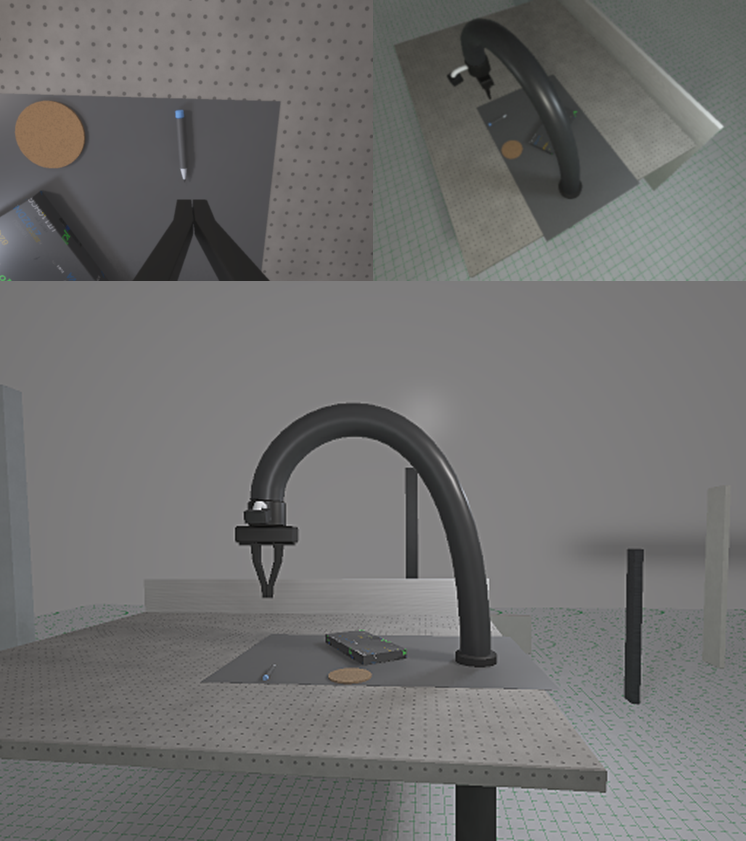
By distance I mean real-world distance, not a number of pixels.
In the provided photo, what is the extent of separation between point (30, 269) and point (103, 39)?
30.9cm

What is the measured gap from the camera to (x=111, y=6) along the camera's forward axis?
10.67 inches

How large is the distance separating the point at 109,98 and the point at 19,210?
179mm

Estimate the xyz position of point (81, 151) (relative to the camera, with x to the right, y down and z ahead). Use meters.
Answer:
(-0.135, 0.014, 0.307)

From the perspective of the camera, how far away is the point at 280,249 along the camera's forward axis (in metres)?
0.35

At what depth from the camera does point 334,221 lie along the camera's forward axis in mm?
347

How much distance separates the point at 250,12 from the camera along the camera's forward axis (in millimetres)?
280

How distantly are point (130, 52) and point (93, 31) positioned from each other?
48 mm

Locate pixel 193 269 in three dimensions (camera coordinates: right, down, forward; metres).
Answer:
(0.009, 0.182, 0.353)

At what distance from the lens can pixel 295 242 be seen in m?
0.35

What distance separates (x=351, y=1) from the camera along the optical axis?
284 mm

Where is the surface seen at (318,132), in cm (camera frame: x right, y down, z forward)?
(16.5, -1.0, 31.7)

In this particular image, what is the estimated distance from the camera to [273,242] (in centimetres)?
35.0

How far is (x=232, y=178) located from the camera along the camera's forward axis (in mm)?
325

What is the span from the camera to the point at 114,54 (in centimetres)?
28.3
